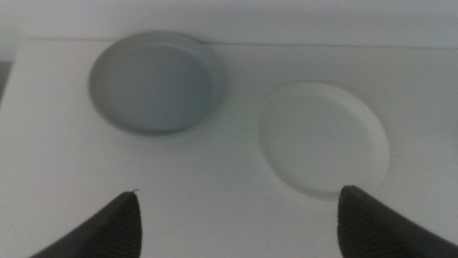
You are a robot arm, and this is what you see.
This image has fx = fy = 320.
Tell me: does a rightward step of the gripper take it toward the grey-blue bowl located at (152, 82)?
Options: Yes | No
No
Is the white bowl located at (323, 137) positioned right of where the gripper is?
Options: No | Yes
Yes
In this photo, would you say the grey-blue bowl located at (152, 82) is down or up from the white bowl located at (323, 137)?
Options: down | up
up
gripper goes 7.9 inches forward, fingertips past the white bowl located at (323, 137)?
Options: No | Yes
No
